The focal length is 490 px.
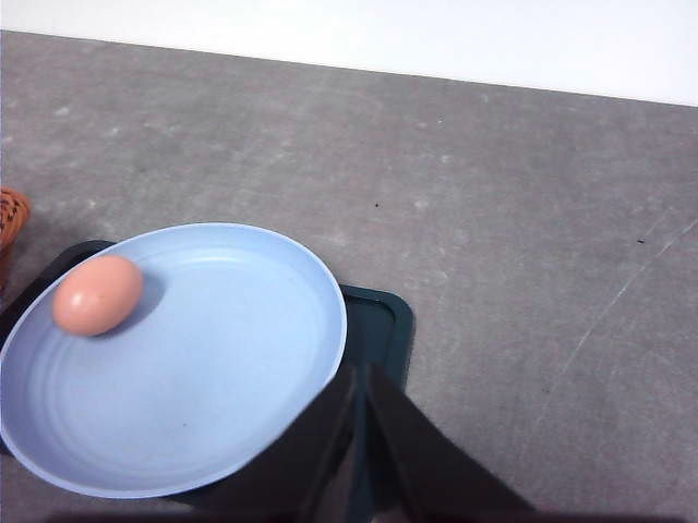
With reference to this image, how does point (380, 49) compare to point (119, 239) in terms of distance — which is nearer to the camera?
point (119, 239)

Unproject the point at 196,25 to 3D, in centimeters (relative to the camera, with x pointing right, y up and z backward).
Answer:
(-21.8, 31.8, -67.0)

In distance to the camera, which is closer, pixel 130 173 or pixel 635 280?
pixel 635 280

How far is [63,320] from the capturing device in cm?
30.1

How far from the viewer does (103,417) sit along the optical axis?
282 mm

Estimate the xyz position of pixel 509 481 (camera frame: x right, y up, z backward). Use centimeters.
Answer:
(8.2, -12.0, -27.0)

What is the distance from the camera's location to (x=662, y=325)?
0.354 meters

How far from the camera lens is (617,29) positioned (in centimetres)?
57.3

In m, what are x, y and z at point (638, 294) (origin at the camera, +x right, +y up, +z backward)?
(0.212, -0.026, -0.375)

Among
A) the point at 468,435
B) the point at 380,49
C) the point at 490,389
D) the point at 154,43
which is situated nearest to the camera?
the point at 468,435

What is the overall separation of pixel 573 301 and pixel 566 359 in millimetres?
57

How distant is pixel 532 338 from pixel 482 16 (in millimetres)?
429

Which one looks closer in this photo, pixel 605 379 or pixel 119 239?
pixel 605 379

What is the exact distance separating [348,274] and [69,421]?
202 mm

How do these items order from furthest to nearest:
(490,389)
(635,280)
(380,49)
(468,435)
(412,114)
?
(380,49) → (412,114) → (635,280) → (490,389) → (468,435)

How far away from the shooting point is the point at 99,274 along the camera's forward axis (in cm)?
31.5

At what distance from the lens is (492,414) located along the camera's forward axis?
11.75 inches

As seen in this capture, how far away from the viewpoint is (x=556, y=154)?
52.1cm

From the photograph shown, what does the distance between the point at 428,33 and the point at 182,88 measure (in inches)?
12.22

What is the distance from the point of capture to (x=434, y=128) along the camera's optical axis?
55.3 centimetres

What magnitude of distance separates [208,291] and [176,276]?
3.0cm

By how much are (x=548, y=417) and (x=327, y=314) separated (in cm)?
14.8

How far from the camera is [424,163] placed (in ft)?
1.637
